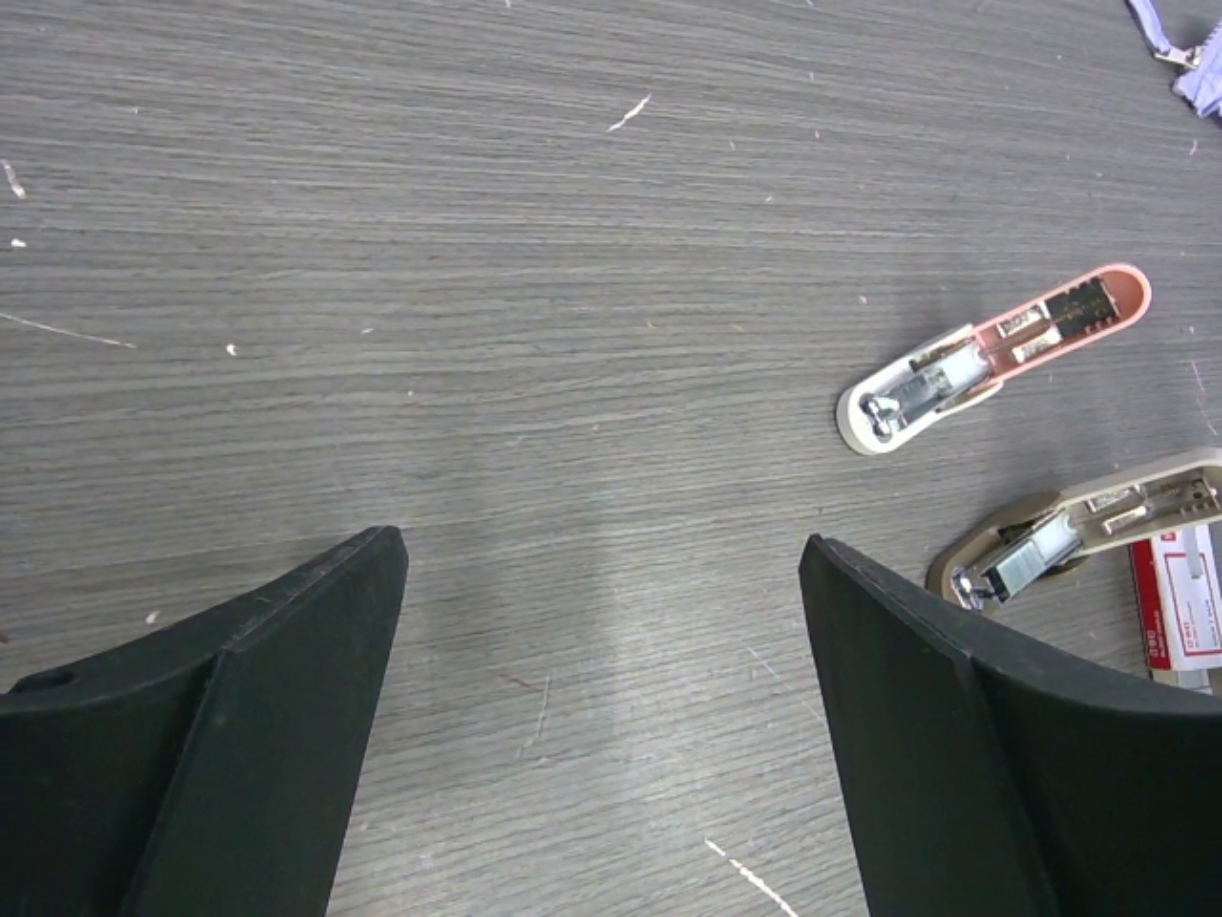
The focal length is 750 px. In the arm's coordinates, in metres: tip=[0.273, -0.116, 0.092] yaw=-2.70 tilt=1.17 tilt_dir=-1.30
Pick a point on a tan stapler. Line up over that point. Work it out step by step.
Tan stapler: at (1045, 533)
Where the gripper would land: (503, 581)
Error right in the picture: about 0.199 m
Error up in the picture: about 0.024 m
Picture right, in the arm's axes = (cos(yaw), sin(yaw)) = (cos(-2.70), sin(-2.70)) = (-0.904, -0.427)
Picture up, in the arm's axes = (-sin(yaw), cos(yaw)) = (0.427, -0.904)
Move = error right * picture right + error up * picture up = 0.199 * (-0.904, -0.427) + 0.024 * (0.427, -0.904) = (-0.170, -0.107) m
Target = tip + move = (0.273, -0.116) + (-0.170, -0.107) = (0.103, -0.223) m
Distance to move = sqrt((-0.170)^2 + (-0.107)^2) = 0.201 m
Lined up already (within 0.02 m)? 0.201 >= 0.02, so no
